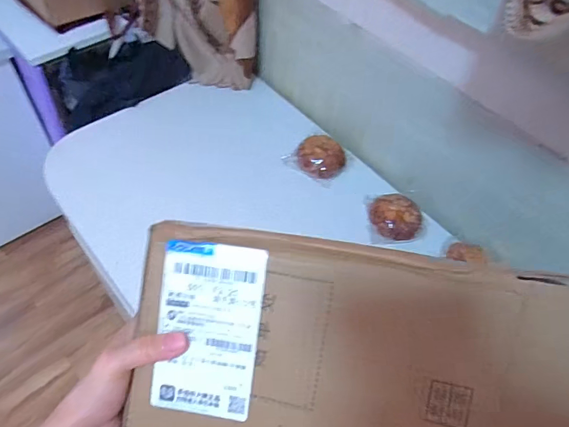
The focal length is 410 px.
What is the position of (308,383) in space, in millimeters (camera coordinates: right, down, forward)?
(16, 123, 284)

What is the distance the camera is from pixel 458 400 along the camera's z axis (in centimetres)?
26.9

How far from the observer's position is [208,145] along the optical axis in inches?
39.51

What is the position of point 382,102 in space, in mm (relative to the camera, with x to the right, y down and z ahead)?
(194, -219, 869)

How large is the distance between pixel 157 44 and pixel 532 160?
2.938 ft

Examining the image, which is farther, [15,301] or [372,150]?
[15,301]

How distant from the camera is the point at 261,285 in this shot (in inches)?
11.61

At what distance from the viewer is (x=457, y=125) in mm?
754

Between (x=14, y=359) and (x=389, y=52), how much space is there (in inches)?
58.44

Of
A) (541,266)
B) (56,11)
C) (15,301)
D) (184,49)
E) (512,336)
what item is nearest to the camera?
(512,336)

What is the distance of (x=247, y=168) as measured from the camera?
0.98 meters

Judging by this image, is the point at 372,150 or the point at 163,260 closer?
the point at 163,260

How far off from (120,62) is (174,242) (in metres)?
0.91

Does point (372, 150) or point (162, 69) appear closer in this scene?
point (372, 150)

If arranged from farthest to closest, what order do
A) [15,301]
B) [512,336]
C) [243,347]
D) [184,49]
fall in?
[15,301] > [184,49] > [243,347] > [512,336]

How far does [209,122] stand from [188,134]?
2.49 inches

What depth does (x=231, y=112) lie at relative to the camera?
105.1 centimetres

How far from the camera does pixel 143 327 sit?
29.6 centimetres

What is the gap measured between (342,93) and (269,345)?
2.472 feet

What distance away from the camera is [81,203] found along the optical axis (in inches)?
32.65

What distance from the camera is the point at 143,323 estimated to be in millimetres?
296

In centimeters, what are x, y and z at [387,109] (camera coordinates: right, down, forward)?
(20.4, -20.5, 86.6)

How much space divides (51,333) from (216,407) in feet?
4.51
